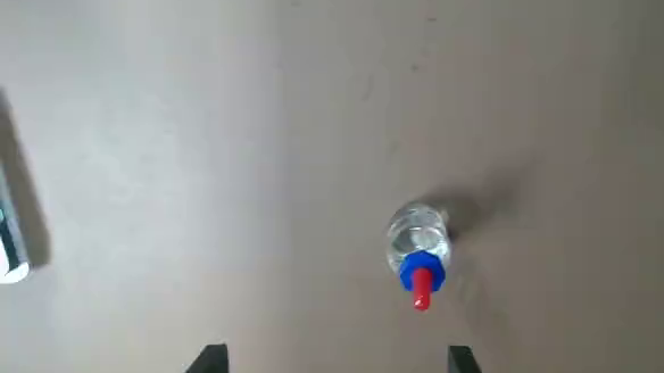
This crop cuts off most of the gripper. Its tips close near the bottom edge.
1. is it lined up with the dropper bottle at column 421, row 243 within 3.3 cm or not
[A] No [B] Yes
A
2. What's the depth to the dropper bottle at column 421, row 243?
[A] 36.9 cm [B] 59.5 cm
A
